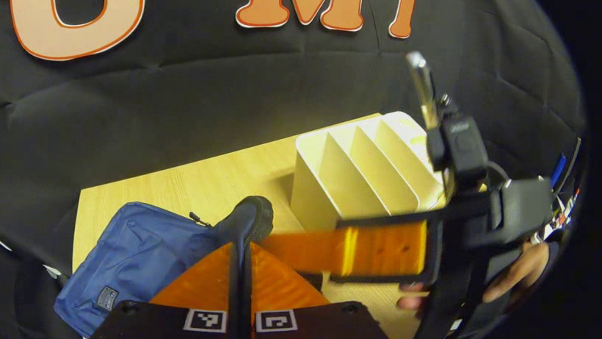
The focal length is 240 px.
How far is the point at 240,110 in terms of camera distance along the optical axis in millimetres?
563

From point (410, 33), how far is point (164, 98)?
0.847 m

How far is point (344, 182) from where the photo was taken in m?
0.497

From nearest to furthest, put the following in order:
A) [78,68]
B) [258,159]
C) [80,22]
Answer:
[80,22] → [78,68] → [258,159]

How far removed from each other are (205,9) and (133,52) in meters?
0.169

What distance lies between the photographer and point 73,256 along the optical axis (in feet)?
1.046

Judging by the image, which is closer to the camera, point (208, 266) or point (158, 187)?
point (208, 266)

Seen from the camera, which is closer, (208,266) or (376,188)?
(208,266)

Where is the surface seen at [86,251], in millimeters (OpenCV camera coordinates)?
(-470, 241, 342)

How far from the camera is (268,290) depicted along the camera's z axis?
91 mm

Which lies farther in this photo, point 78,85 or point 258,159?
point 258,159

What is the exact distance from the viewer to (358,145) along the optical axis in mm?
541

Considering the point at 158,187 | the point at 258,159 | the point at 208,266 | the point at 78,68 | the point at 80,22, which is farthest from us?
the point at 258,159

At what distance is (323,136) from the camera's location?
492 millimetres

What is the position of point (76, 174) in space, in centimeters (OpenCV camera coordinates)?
(-58.1, 3.1, 40.9)

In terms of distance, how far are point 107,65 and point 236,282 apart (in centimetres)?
47.6

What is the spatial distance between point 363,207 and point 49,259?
0.976 meters

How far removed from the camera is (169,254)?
12.40 inches

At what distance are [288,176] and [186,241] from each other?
1.143 feet

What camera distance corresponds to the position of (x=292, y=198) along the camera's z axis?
0.537 m

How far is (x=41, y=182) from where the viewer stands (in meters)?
0.330

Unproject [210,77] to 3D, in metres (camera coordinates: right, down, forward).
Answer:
(-0.187, -0.227, 0.443)

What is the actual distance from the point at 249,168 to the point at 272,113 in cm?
18.2
